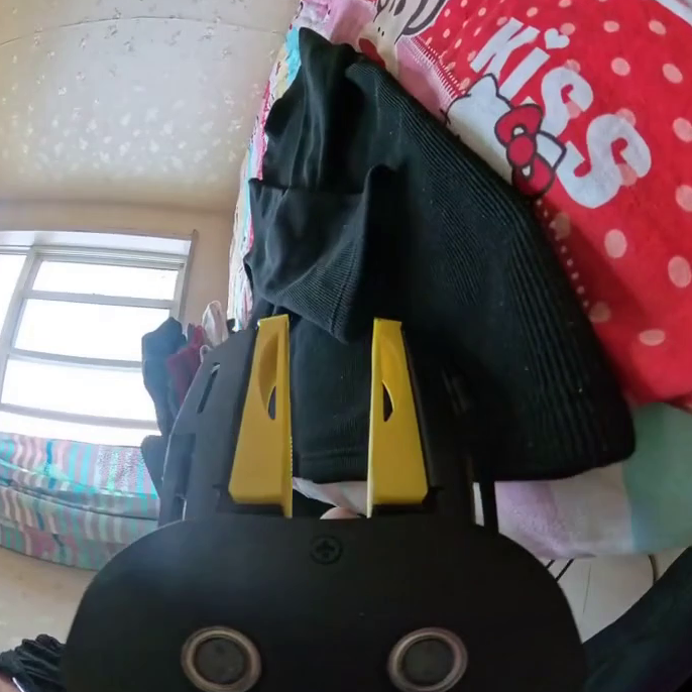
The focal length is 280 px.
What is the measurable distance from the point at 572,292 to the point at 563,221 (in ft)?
0.08

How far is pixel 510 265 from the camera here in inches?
3.50

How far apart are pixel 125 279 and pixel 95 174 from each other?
84.0 cm

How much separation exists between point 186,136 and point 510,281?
200.4 cm

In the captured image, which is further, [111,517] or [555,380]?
[111,517]

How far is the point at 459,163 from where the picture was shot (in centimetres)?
10.6

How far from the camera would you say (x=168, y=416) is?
663 millimetres

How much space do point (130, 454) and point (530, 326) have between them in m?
1.76

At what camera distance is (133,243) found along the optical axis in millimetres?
1636

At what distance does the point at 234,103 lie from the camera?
1.14m

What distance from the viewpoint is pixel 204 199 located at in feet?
5.85

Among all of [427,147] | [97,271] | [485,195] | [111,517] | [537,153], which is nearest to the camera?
[537,153]

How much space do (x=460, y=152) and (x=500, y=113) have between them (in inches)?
1.06

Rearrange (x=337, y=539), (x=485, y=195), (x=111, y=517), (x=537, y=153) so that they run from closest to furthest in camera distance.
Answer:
(x=337, y=539), (x=537, y=153), (x=485, y=195), (x=111, y=517)

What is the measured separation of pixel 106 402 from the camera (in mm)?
1408

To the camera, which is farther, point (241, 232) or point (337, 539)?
point (241, 232)

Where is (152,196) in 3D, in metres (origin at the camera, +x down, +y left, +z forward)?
(-1.112, 1.435, 1.614)

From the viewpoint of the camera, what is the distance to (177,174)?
1507 millimetres

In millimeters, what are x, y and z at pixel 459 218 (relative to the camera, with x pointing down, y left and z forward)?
(-55, -51, 111)

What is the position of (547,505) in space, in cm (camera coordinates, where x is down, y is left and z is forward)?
(6.0, -7.6, 8.1)

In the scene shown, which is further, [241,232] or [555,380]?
[241,232]

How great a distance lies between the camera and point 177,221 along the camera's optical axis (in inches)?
69.36

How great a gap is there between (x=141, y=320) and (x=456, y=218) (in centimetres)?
215.2
